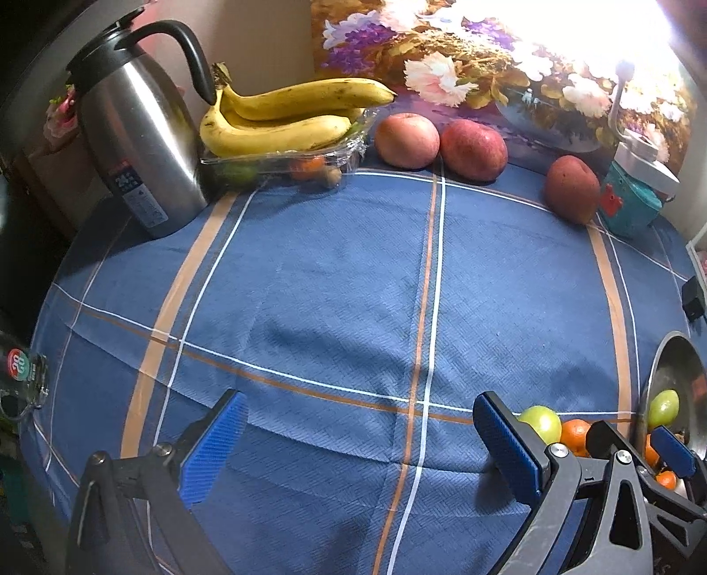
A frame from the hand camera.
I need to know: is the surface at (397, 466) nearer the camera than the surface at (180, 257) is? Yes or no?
yes
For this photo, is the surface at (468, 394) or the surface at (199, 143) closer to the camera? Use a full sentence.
Of the surface at (199, 143) and the surface at (468, 394), the one nearer the lens is the surface at (468, 394).
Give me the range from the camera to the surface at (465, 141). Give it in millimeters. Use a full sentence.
From the viewpoint of this photo, the surface at (465, 141) is 228 millimetres away.
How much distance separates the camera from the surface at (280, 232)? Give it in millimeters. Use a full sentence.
In this image, the depth of the surface at (280, 232) is roughly 240 millimetres.
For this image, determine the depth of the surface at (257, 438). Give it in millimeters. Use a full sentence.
The surface at (257, 438) appears at a camera distance of 164 millimetres.
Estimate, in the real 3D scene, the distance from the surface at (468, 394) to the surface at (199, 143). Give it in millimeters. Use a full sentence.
The vector from the surface at (468, 394) to the surface at (199, 143) has a length of 367 millimetres.
